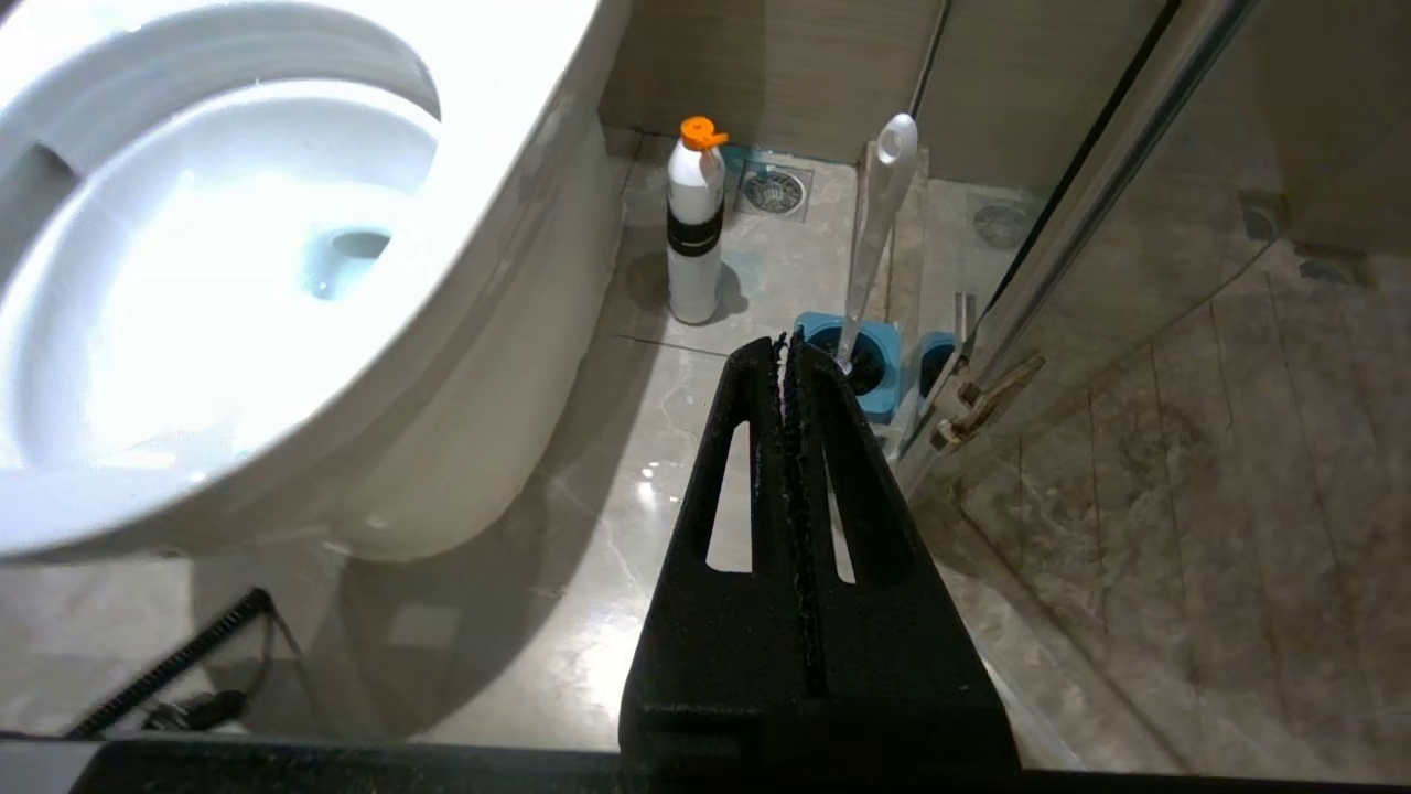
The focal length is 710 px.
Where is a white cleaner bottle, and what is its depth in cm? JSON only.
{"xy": [698, 163], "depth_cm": 67.9}
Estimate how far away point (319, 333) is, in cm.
37.4
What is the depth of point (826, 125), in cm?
98.4
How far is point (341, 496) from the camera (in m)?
0.455
